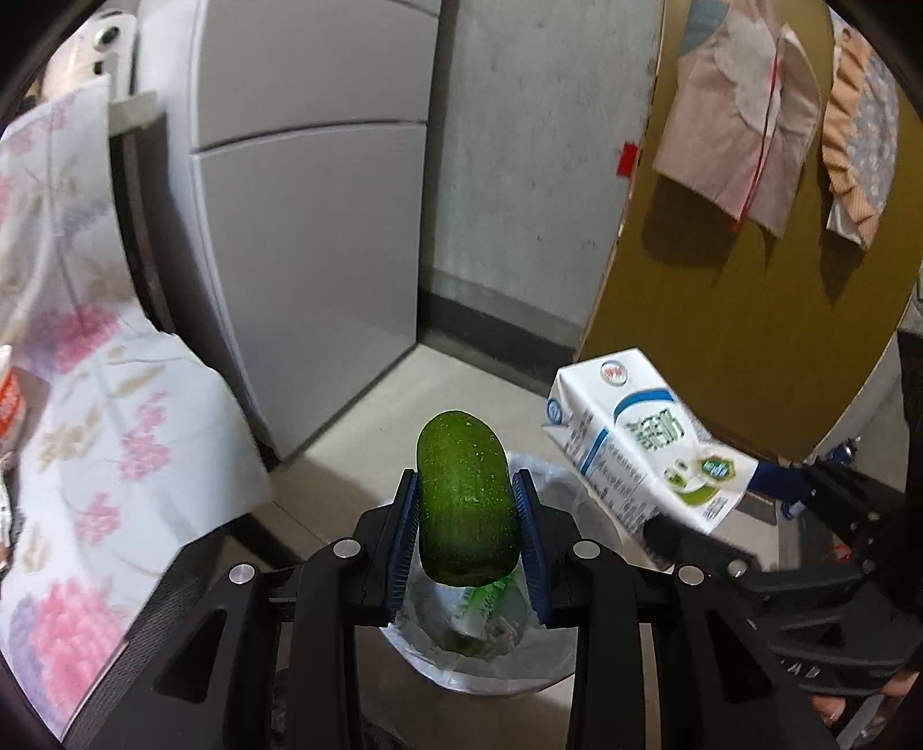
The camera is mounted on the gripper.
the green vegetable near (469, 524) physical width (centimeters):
2.9
